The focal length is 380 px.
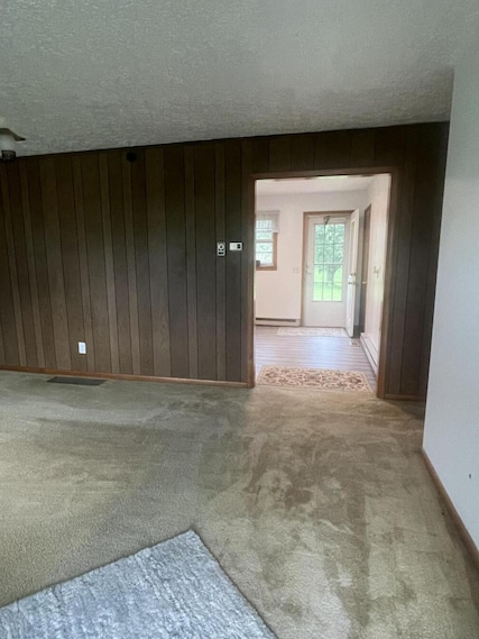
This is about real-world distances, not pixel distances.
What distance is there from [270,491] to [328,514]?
34cm

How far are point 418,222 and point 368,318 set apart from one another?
91.0 inches

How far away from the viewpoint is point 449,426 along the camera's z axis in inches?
81.7

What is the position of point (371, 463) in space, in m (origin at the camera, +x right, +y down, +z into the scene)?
(0.85, 0.93, 2.43)

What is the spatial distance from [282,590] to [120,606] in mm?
627

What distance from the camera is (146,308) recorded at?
13.1 ft

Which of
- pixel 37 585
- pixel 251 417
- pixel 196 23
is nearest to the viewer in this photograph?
pixel 37 585

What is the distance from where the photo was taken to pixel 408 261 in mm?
3417

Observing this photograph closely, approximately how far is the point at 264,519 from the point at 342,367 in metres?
2.88

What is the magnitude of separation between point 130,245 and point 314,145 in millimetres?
2006

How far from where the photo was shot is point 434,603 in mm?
1438

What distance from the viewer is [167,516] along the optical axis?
190cm

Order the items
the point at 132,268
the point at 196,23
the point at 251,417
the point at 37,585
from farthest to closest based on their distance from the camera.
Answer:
the point at 132,268
the point at 251,417
the point at 196,23
the point at 37,585

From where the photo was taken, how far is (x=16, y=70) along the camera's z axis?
2164 millimetres

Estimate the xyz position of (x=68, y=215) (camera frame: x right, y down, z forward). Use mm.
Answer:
(-1829, -1103, 3998)

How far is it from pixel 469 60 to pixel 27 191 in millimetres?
4024

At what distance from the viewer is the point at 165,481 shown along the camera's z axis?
2212mm

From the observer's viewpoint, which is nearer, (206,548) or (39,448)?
(206,548)

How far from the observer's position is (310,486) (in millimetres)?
2172

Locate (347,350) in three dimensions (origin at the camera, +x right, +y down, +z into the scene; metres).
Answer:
(1.49, 0.45, 5.33)

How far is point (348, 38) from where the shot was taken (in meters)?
1.97

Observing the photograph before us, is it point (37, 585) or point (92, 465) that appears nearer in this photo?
point (37, 585)

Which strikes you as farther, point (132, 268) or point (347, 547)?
point (132, 268)
